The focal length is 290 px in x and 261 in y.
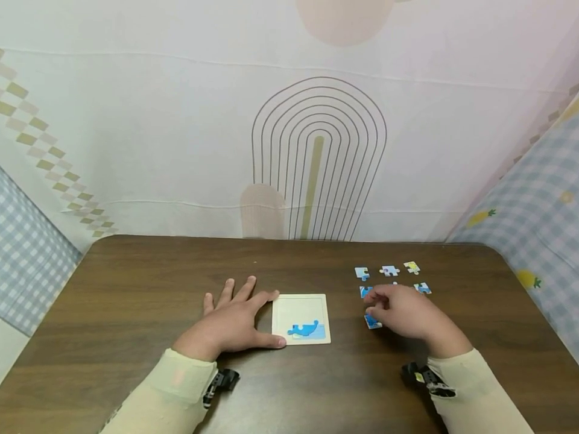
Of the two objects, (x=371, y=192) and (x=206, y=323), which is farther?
(x=371, y=192)

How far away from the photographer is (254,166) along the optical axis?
556 millimetres

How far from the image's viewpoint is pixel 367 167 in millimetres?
552

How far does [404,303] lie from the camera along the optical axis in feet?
1.497

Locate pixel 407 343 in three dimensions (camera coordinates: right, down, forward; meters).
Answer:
(0.227, 0.269, 0.531)

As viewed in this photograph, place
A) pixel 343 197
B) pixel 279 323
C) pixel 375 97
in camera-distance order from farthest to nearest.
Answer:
1. pixel 343 197
2. pixel 279 323
3. pixel 375 97

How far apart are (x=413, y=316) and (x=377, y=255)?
27.1 cm

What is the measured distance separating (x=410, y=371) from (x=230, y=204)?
0.481m

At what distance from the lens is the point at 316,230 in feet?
2.338

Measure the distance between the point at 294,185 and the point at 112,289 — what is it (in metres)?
0.411

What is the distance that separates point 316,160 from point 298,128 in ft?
0.270

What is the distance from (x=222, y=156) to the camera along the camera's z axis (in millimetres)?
541

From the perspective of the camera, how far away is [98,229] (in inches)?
26.35

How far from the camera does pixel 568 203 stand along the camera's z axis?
0.556 metres

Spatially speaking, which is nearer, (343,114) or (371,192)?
(343,114)

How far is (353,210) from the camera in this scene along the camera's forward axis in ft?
2.106

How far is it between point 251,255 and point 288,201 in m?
0.171

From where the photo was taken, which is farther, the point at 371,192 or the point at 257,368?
the point at 371,192

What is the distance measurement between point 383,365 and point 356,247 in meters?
0.299

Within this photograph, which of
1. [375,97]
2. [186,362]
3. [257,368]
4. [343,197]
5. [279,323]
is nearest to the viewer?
[186,362]

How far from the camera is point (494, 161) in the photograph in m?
0.550

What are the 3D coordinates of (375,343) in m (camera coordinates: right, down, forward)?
(0.163, 0.268, 0.535)

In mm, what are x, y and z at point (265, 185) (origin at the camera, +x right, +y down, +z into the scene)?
(-48, -72, 591)
